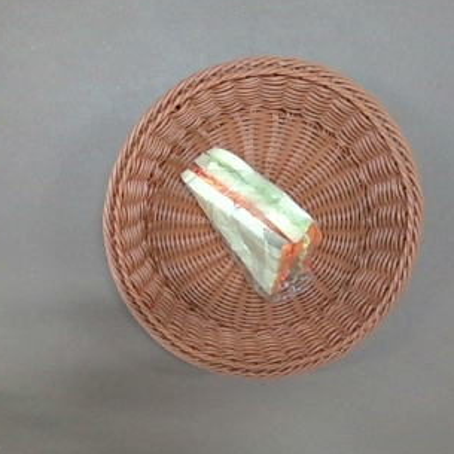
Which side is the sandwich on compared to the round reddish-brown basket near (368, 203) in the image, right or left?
Left
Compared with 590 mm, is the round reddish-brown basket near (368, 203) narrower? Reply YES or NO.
YES
